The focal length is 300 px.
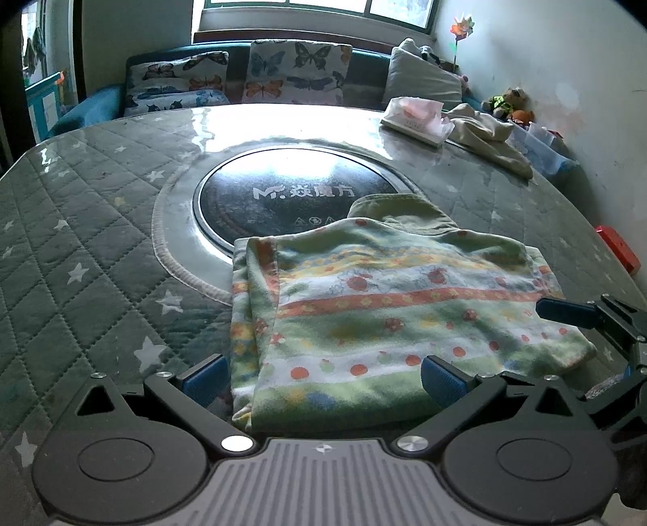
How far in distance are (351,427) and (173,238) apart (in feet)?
0.701

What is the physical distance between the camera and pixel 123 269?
0.212 meters

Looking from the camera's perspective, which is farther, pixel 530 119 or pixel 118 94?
pixel 530 119

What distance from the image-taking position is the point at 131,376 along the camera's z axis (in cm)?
15.8

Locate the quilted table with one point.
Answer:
(81,226)

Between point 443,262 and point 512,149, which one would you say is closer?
point 443,262

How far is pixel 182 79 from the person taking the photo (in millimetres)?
1255

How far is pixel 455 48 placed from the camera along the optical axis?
182.7 cm

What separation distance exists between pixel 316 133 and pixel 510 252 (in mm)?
337

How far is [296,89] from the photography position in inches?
58.63

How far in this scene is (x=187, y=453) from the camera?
0.051 m

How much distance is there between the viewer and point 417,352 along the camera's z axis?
0.589ft

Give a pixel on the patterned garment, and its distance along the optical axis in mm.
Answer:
[383, 316], 193 mm

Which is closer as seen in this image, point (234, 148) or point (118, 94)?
point (234, 148)

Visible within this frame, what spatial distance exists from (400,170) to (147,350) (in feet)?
1.217

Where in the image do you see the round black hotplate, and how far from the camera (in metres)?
(291, 198), 0.308 metres

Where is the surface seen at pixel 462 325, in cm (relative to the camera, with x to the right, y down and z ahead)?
(9.7, 2.9, 19.7)

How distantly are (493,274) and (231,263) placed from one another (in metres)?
0.230

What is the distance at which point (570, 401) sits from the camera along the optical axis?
0.062m

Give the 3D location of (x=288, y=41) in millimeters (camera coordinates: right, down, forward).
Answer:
(-213, -1412, 1320)
